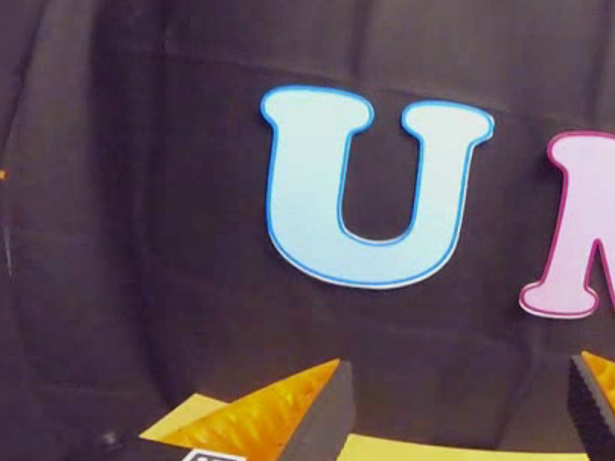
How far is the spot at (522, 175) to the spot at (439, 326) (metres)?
0.269 m
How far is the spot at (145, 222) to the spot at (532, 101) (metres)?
0.634 m
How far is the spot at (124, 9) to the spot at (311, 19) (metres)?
0.377 m
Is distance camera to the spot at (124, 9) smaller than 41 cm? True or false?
False
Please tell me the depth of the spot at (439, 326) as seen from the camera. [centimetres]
66.4 cm
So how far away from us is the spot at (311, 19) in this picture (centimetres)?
65.5 cm
